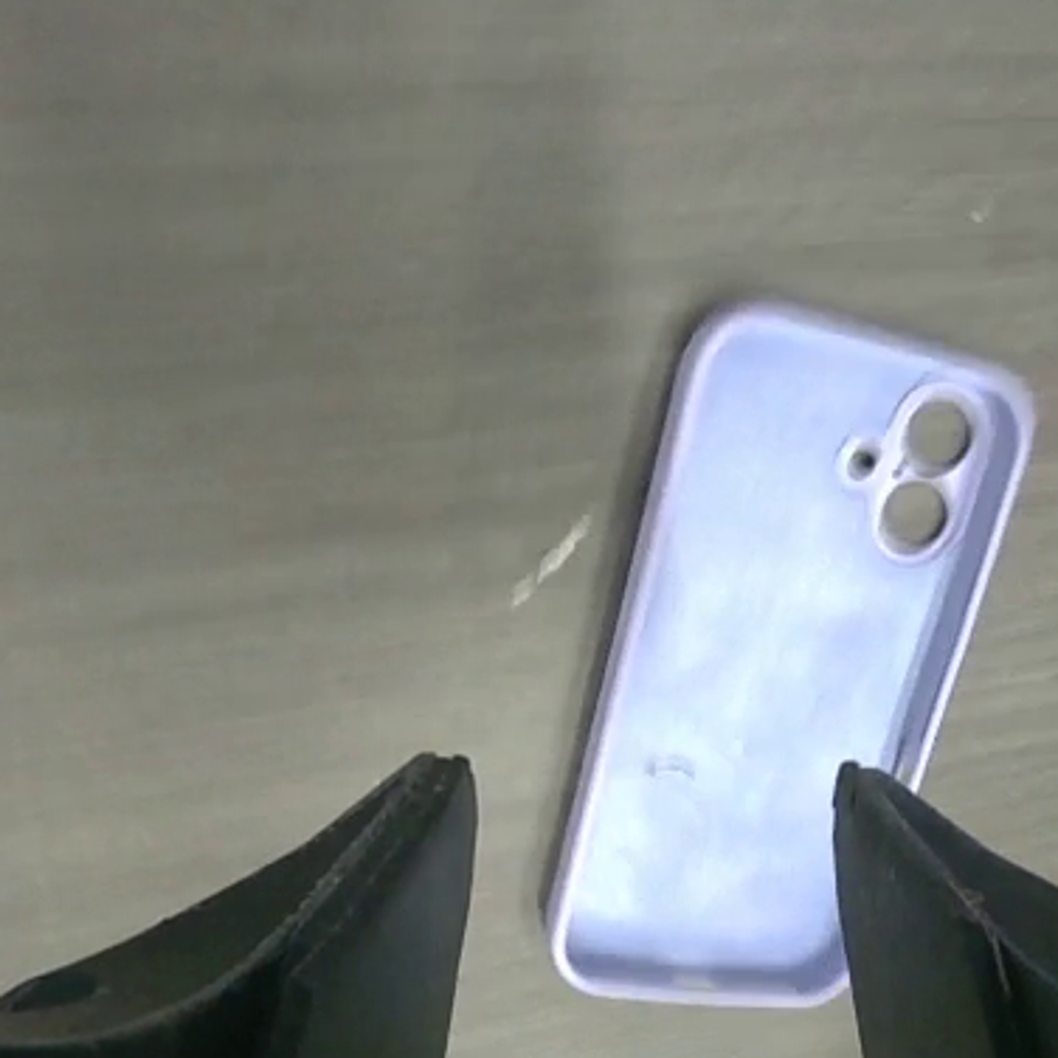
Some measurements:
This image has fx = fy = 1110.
1. In this picture, how far from the camera is the phone?
231 millimeters
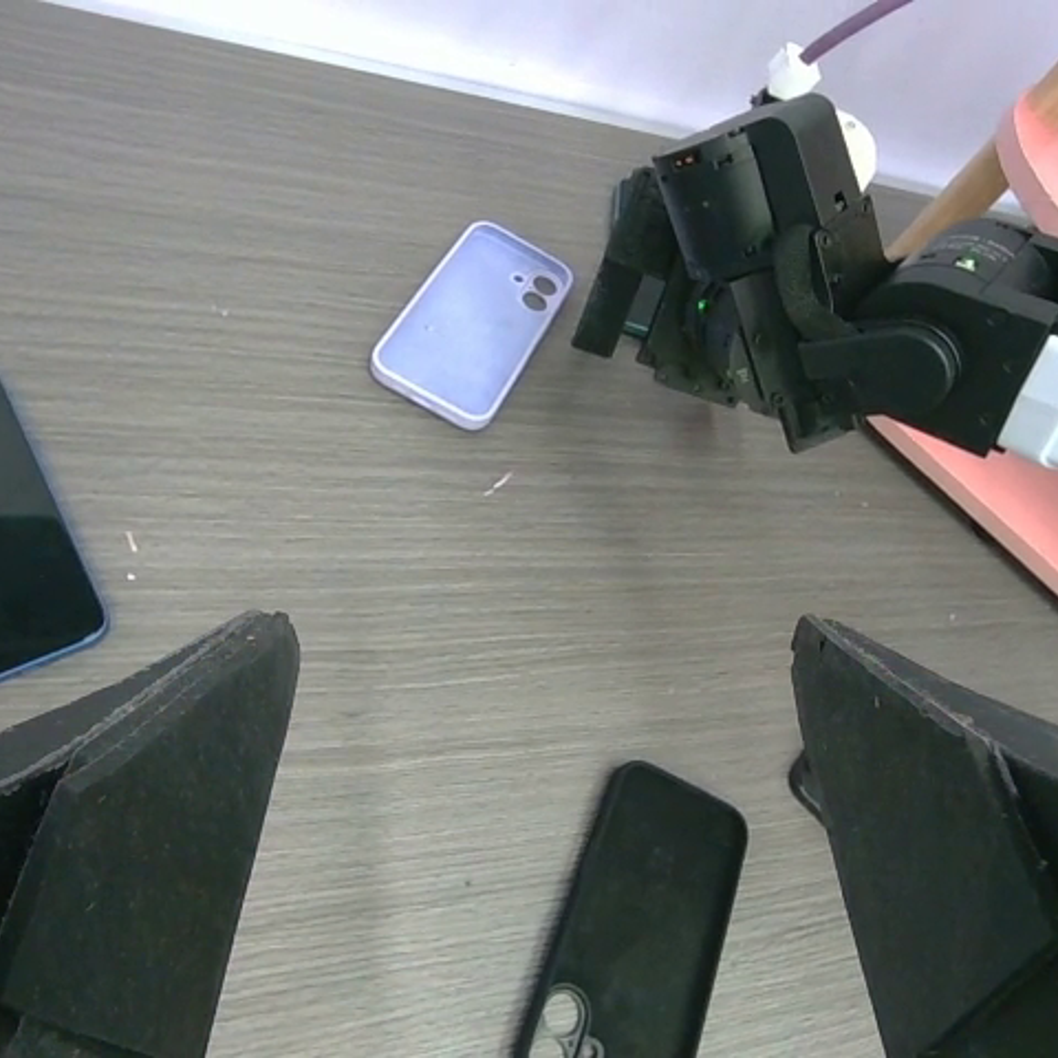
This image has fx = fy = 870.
2. In this picture, how far from the camera is the phone case seen at (455, 351)?
509 millimeters
